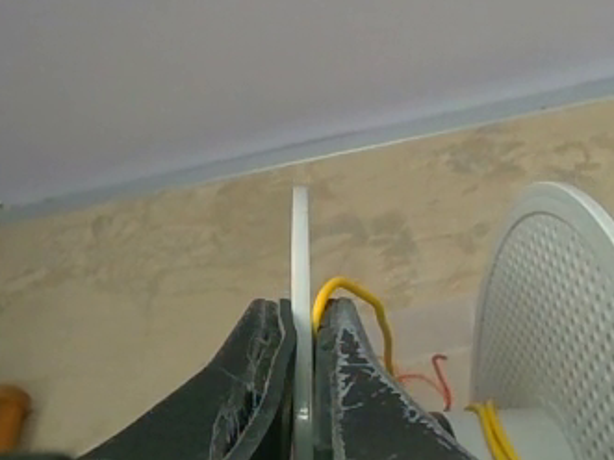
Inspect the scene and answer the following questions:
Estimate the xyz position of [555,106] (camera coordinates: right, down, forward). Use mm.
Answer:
(205, -101, 640)

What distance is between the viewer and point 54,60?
2.221 feet

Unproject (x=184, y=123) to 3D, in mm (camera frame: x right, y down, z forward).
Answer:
(-110, -97, 728)

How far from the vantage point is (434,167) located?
642 millimetres

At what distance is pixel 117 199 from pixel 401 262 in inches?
11.82

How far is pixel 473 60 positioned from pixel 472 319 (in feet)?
0.79

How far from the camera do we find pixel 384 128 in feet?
2.28

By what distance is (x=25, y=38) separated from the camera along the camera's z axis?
659mm

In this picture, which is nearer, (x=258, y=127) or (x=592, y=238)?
(x=592, y=238)

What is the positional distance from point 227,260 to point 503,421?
1.528 feet

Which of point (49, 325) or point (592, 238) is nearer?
point (592, 238)

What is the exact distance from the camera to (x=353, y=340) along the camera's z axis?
118 millimetres

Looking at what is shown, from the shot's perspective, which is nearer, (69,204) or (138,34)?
(138,34)

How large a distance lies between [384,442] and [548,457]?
0.13 metres

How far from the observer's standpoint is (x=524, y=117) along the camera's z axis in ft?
2.11

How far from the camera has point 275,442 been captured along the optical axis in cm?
9.0

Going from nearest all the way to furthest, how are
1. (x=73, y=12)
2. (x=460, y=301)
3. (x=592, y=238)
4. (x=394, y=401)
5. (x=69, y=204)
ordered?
(x=394, y=401), (x=592, y=238), (x=460, y=301), (x=73, y=12), (x=69, y=204)

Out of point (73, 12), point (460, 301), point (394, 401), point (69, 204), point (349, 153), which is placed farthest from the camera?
point (69, 204)

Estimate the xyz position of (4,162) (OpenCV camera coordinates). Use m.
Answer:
(-0.292, -0.067, 0.787)

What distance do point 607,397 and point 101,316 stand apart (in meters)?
0.56

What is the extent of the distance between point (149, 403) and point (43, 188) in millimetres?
307

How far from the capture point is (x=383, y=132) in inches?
27.26

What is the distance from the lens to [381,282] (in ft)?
1.95
